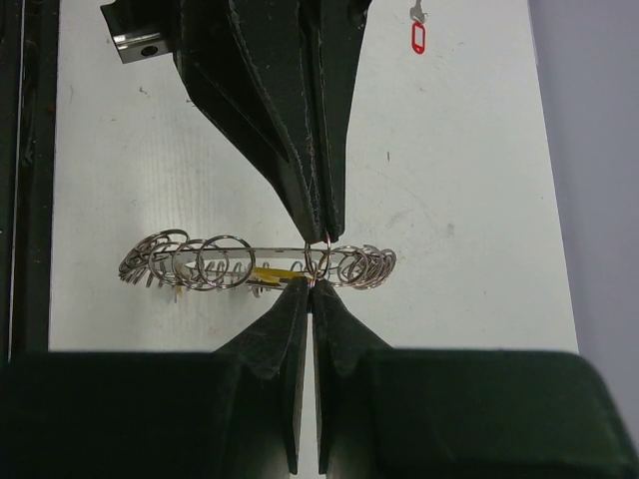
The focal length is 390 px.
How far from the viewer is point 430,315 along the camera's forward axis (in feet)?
1.569

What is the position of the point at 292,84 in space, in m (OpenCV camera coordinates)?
(-0.007, -0.043, 0.108)

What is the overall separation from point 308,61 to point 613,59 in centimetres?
70.1

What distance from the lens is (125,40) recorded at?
0.131 meters

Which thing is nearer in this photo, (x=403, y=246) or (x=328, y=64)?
(x=328, y=64)

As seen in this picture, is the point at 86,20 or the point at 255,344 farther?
the point at 86,20

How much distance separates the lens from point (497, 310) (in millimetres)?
538

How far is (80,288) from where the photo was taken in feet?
1.011

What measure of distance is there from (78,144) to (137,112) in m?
0.057

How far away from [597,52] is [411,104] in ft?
1.146

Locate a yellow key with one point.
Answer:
(268,271)

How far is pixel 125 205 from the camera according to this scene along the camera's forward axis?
0.333 meters

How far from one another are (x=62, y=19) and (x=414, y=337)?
1.538 ft

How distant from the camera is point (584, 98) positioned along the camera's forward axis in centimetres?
62.9

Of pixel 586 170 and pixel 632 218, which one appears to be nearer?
pixel 632 218

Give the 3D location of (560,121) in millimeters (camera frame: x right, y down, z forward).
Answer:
(413, -199, 662)

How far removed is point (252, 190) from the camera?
0.391 m

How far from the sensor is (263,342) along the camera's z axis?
8.3 centimetres

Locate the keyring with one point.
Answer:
(215, 260)
